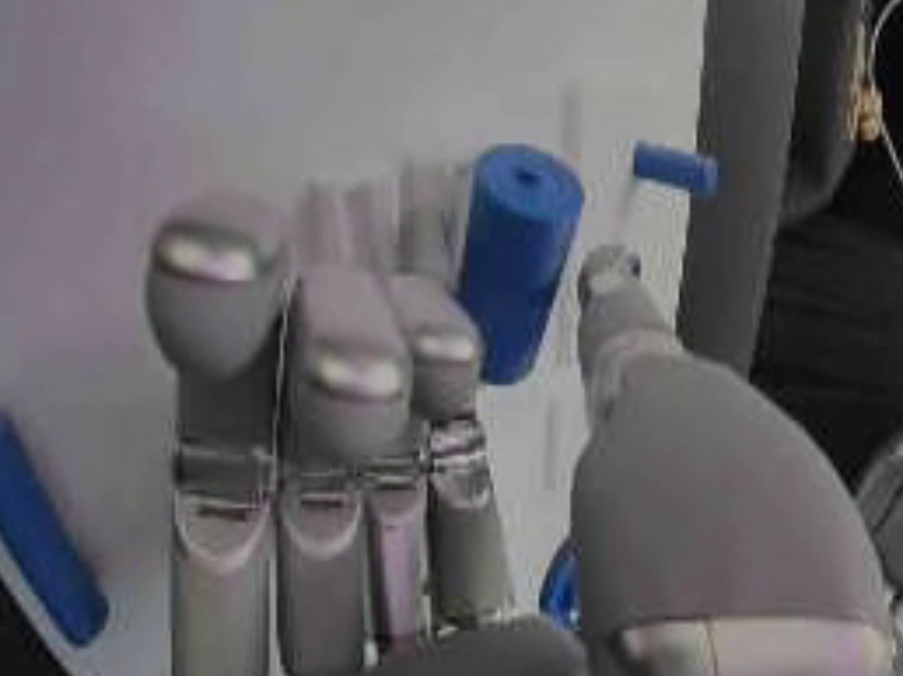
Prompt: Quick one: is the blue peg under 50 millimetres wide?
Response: yes

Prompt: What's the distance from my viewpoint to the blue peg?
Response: approx. 135 millimetres

